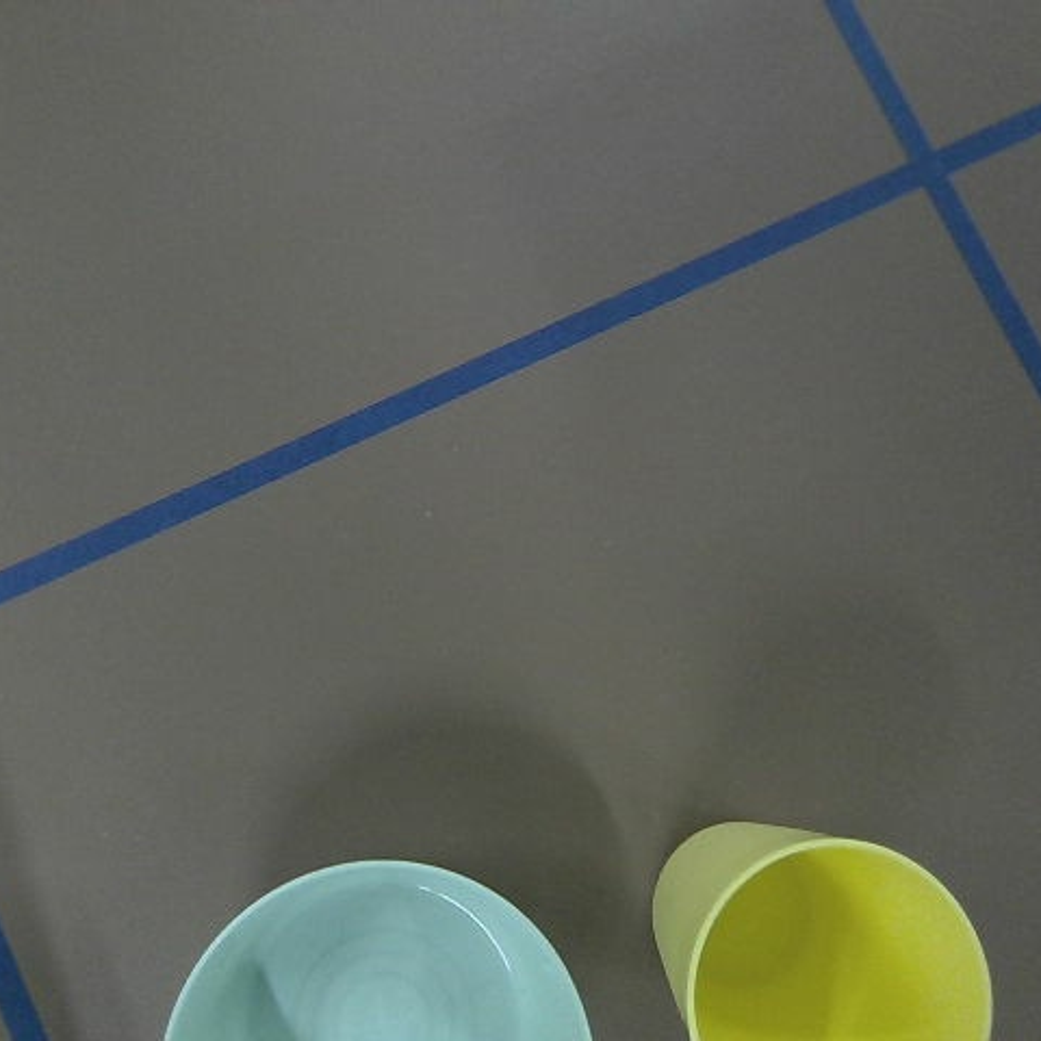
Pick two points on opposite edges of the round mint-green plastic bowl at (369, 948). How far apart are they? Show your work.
Real size: about 9.5 cm
Opposite edges: (207, 950), (554, 950)
Apparent size = 554 - 207 = 347 px
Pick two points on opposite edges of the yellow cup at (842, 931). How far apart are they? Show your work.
Real size: about 8.3 cm
Opposite edges: (656, 931), (972, 931)
Apparent size = 972 - 656 = 316 px
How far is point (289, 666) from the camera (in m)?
0.326
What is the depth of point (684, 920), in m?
0.269
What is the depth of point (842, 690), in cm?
33.4
